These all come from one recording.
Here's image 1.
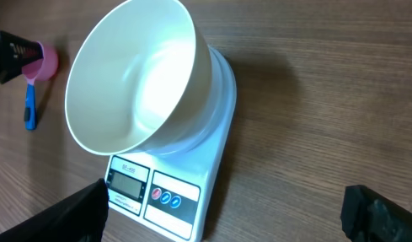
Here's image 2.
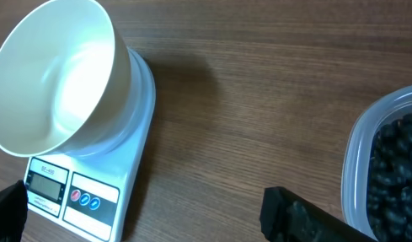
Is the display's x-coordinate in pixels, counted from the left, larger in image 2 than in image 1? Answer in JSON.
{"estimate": "no"}
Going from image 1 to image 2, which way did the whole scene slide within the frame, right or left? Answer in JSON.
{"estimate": "left"}
